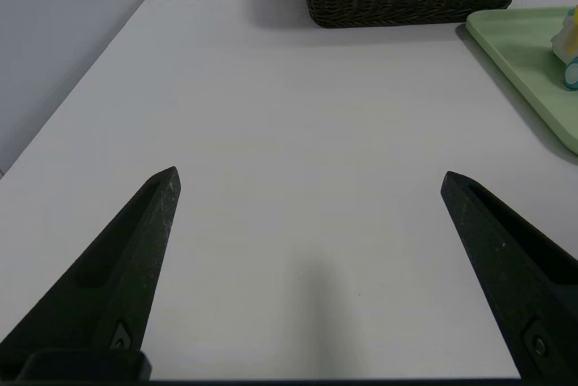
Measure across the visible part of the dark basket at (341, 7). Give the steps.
Actual size ≈ 23.5 cm
Edges: (308, 8), (504, 8)
Apparent size = 504 − 308 = 196 px
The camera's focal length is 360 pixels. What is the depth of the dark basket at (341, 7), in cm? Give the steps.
Depth = focal length × actual size ÷ apparent size = 360 × 23.5 ÷ 196 = 43.2 cm
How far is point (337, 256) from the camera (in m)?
0.208
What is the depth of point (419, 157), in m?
0.265
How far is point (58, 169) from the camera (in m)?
0.277
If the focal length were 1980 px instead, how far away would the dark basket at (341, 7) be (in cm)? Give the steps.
Depth = focal length × actual size ÷ apparent size = 1980 × 23.5 ÷ 196 = 237.4 cm
